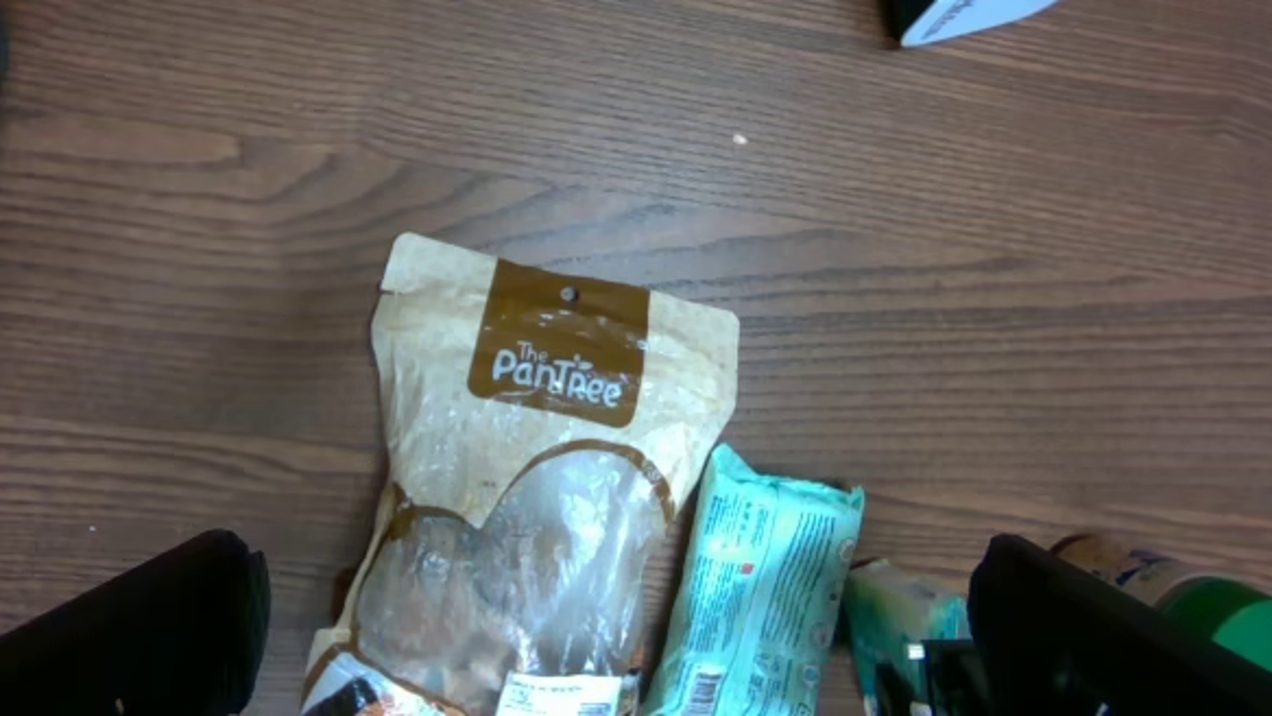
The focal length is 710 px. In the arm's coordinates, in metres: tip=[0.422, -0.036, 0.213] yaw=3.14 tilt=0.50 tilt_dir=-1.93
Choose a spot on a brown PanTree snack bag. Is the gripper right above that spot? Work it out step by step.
Brown PanTree snack bag: pixel (557, 376)
Where the gripper would land: (505, 415)
Gap right in the picture ≈ 0.021 m
Gap up in the picture ≈ 0.015 m
Picture right, in the arm's axes = (cos(yaw), sin(yaw)) = (cos(3.14), sin(3.14)) = (-1.000, 0.002)
Picture up, in the arm's axes = (-sin(yaw), cos(yaw)) = (-0.002, -1.000)
Move = gap right * picture right + gap up * picture up = 0.021 * (-1.000, 0.002) + 0.015 * (-0.002, -1.000) = (-0.021, -0.015) m
Target = tip + move = (0.422, -0.036) + (-0.021, -0.015) = (0.401, -0.051) m
Length of the move = sqrt((-0.021)^2 + (-0.015)^2) = 0.026 m
Lined up (within 0.02 m)? 0.026 >= 0.02, so no
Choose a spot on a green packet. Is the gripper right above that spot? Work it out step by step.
Green packet: pixel (775, 531)
Where the gripper would land: (505, 415)
Gap right in the picture ≈ 0.116 m
Gap up in the picture ≈ -0.053 m
Picture right, in the arm's axes = (cos(yaw), sin(yaw)) = (cos(3.14), sin(3.14)) = (-1.000, 0.002)
Picture up, in the arm's axes = (-sin(yaw), cos(yaw)) = (-0.002, -1.000)
Move = gap right * picture right + gap up * picture up = 0.116 * (-1.000, 0.002) + (-0.053) * (-0.002, -1.000) = (-0.116, 0.053) m
Target = tip + move = (0.422, -0.036) + (-0.116, 0.053) = (0.306, 0.017) m
Length of the move = sqrt((-0.116)^2 + 0.053^2) = 0.128 m
Lined up (within 0.02 m)? 0.128 >= 0.02, so no
